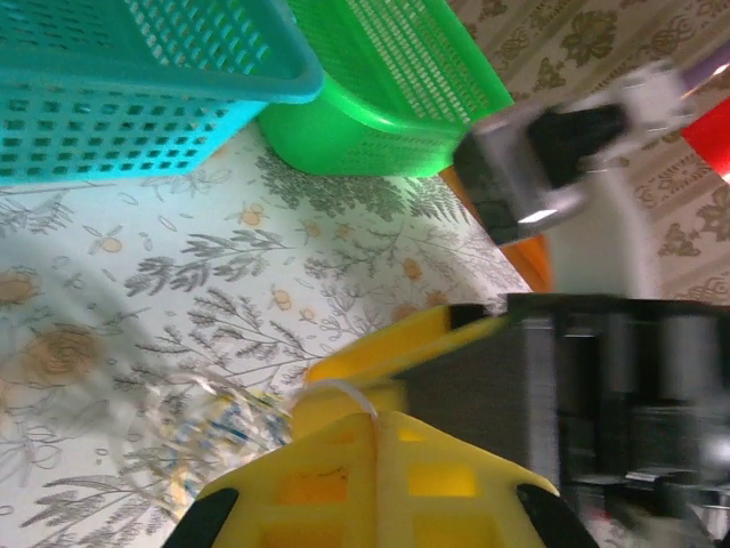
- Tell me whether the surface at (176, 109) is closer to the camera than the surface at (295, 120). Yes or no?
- yes
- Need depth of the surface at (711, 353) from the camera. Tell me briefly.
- Approximately 0.127 metres.
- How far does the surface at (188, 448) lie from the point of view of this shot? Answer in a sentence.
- It's 0.207 metres away.
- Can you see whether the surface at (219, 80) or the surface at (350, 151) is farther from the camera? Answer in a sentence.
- The more distant is the surface at (350, 151).
